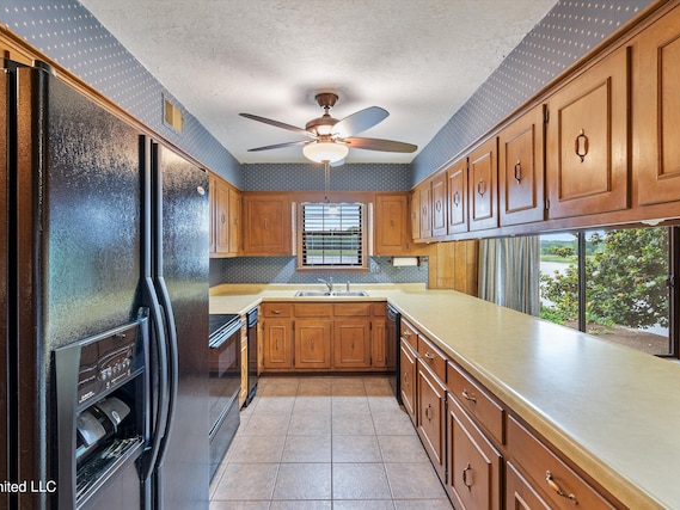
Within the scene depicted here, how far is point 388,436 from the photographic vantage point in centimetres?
277

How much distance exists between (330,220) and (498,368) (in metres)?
3.47

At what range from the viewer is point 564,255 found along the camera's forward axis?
4.56 metres

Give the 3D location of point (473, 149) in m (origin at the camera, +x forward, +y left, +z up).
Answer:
(2.59, -0.96, 0.75)

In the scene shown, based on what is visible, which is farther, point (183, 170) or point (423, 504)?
point (423, 504)

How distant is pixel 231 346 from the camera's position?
2644mm

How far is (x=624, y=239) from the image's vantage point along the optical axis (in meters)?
4.10

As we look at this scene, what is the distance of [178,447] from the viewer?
133cm

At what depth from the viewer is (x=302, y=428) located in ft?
9.51

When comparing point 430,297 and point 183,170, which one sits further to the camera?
point 430,297

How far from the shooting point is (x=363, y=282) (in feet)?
15.6

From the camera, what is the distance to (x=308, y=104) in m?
2.77

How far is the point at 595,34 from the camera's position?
142 centimetres

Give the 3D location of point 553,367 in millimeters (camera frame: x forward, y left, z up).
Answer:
(1519, -893, -469)

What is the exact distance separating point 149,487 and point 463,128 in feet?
9.53

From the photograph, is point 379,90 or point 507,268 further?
point 507,268

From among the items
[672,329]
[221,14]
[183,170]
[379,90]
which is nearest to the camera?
[183,170]

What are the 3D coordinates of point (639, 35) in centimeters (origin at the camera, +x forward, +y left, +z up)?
(120, -99, 72)

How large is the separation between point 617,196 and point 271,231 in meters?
3.69

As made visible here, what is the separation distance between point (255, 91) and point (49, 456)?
240cm

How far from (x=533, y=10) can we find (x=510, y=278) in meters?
3.30

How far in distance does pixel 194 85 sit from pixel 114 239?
190 centimetres

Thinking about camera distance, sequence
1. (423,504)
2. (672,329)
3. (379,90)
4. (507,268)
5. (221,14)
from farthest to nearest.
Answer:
(507,268)
(672,329)
(379,90)
(423,504)
(221,14)
